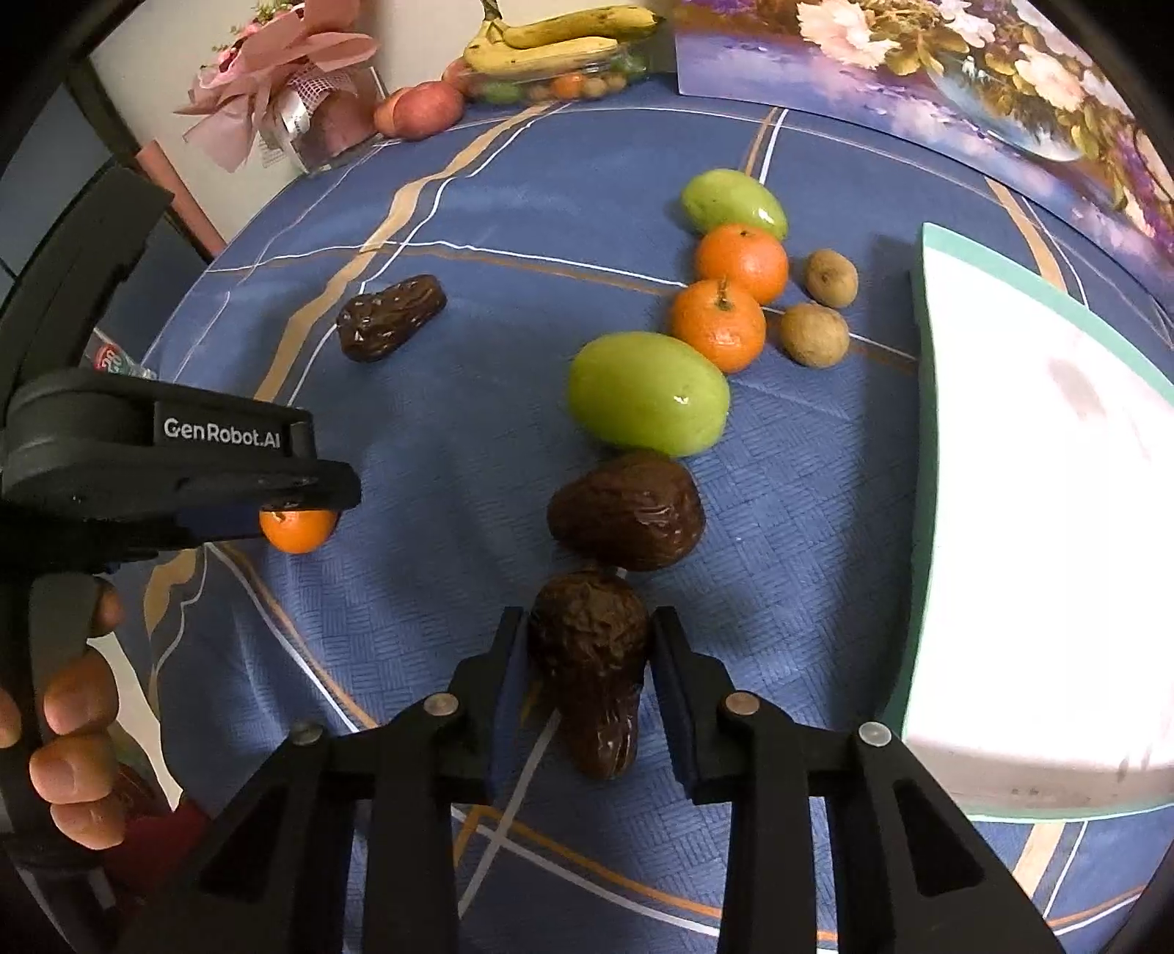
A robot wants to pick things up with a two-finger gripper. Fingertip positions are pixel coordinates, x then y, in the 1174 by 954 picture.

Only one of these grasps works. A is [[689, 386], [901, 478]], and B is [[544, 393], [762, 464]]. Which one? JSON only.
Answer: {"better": "B", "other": "finger_hits_object"}

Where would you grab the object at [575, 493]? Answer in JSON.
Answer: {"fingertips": [[517, 519], [747, 399]]}

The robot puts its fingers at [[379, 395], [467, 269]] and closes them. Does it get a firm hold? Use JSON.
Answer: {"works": false, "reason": "slips"}

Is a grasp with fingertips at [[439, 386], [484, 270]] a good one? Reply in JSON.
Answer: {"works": false, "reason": "misses"}

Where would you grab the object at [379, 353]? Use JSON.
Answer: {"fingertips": [[351, 389], [435, 269]]}

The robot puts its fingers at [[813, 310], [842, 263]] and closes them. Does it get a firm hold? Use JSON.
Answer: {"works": true}

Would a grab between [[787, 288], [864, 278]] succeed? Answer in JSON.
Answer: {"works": true}

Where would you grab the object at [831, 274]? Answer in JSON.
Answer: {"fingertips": [[790, 286], [862, 281]]}

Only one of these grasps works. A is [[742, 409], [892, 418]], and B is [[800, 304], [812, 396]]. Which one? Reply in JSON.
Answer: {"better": "B", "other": "misses"}

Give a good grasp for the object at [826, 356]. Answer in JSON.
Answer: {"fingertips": [[750, 324], [868, 371]]}

